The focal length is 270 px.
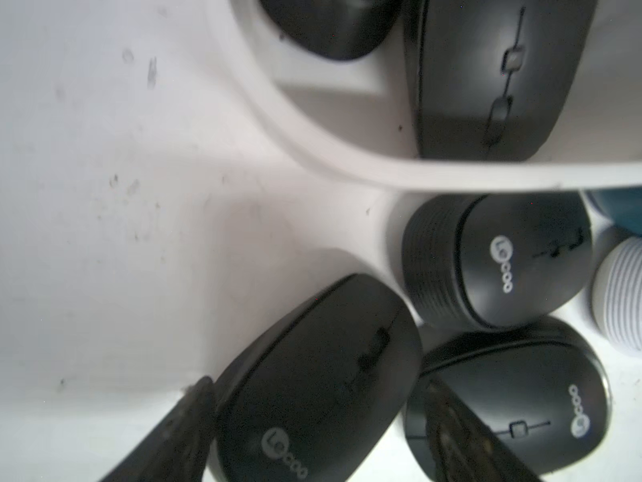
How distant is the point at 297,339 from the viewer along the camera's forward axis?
0.097 metres

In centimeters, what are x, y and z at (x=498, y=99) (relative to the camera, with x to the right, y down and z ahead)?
(6.3, -4.7, 9.6)

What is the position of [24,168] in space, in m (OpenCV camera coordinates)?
(-0.116, -0.027, 0.104)

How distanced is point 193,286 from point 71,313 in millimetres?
47

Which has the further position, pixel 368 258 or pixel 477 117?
pixel 368 258

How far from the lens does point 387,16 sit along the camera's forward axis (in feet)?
0.341

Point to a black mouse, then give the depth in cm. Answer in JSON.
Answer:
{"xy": [311, 397], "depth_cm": 9.4}

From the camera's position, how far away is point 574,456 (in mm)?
117

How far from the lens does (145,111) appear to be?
11.1 centimetres

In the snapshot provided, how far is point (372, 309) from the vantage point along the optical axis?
0.107m

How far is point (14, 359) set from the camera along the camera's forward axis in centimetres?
10.5

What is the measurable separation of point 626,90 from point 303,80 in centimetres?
12.5

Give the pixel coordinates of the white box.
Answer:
(477, 177)

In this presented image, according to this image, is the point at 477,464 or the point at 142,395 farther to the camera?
the point at 142,395

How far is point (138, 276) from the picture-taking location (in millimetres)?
112

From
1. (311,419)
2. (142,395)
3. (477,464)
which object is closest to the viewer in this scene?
(477,464)

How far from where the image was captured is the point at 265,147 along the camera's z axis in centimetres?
11.9

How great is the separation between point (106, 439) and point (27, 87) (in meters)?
0.135

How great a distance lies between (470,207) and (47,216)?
0.549ft
